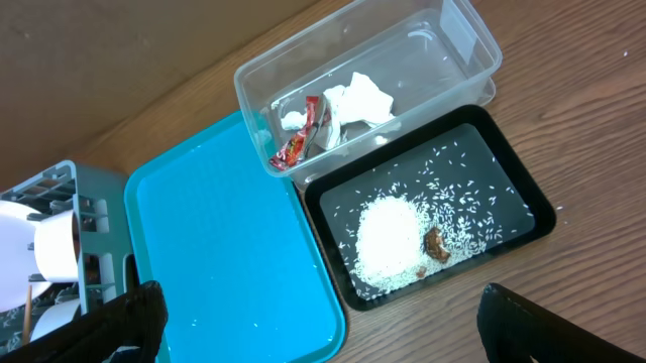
> Pixel <418, 326> and pixel <538, 328>: which of them is farther from the lens?
Pixel <418, 326>.
> Need to know if pixel <518, 304> is further from the camera than pixel <178, 56>.
No.
> Find the distance between pixel <30, 262> and pixel <310, 345>.
~0.485 metres.
> From where this photo was taken, how far away is pixel <183, 104>?
~0.630 metres.
> Compute the depth of pixel <310, 345> in camera coordinates.
~0.449 metres.
